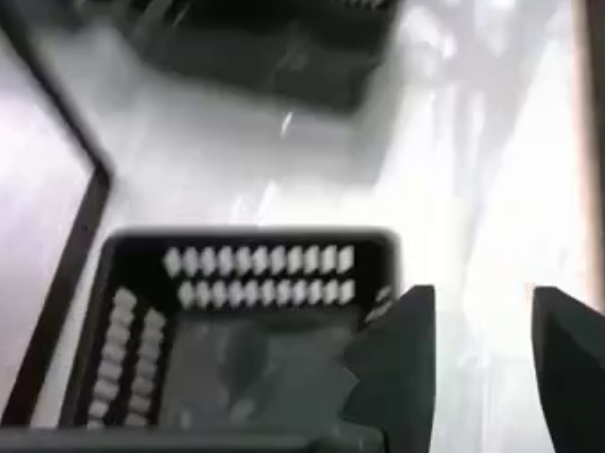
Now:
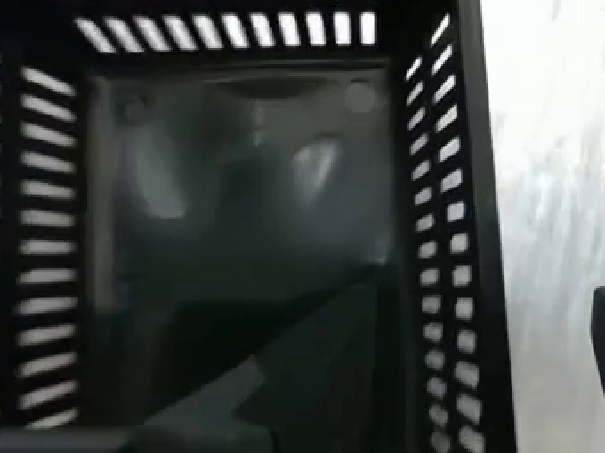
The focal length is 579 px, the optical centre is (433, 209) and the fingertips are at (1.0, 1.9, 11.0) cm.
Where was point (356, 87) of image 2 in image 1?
[337, 328]
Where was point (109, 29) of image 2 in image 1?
[197, 291]
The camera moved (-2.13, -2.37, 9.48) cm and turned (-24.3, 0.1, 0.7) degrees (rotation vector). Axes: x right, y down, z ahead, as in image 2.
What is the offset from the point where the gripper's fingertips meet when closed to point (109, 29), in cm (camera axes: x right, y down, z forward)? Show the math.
Match in image 1: (197, 291)
Lens distortion: small
With the camera's turn undone = (197, 291) rotated by (24.3, -0.1, -0.7) degrees = (188, 43)
Disparity in x = 188 − 109 = 79 px
Pixels from centre = 188 − 433 = -245 px
Depth = (focal length × move right − pixels from centre × move ahead) ÷ disparity = (579 × (-2.13) − (-245) × 9.48) ÷ 79 = (-1233.27 − (-2322.6)) ÷ 79 = 1089.33 ÷ 79 = 13.8 cm
Right of the camera = (x − centre x) × depth ÷ focal length = (109 − 433) × 13.8 ÷ 579 = -7.7 cm
Down from the camera = (y − centre y) × depth ÷ focal length = (29 − 209) × 13.8 ÷ 579 = -4.3 cm
Offset = (right, down, depth) − fingertips = (-7.7, -4.3, 13.8) − (1.0, 1.9, 11.0) = (-8.7, -6.2, 2.8) cm
Between the fingers? no
